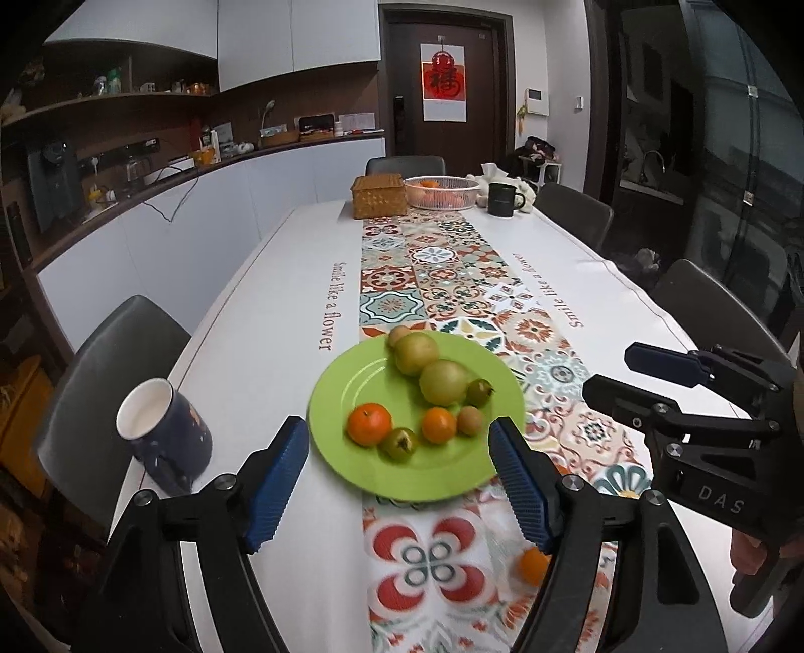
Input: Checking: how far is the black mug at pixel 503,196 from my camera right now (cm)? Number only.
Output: 82
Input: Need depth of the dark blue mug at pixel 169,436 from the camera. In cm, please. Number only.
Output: 21
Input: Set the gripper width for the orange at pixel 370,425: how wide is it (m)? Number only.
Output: 0.04
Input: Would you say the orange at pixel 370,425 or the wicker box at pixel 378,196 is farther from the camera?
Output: wicker box
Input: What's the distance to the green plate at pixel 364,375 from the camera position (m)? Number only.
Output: 0.35
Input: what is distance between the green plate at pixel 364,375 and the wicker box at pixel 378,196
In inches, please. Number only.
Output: 26
